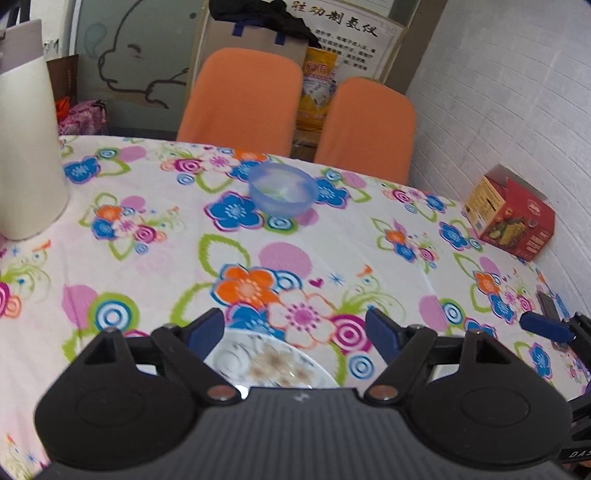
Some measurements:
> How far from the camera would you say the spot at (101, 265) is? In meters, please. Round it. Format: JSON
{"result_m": 0.24}
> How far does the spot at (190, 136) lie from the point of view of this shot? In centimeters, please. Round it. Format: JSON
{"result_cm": 80}
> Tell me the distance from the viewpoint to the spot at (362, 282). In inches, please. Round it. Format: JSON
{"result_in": 13}
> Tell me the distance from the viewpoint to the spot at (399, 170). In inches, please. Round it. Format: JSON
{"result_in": 39}
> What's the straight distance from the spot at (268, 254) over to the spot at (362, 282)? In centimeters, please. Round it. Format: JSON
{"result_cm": 12}
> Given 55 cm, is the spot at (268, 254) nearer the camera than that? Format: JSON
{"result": true}
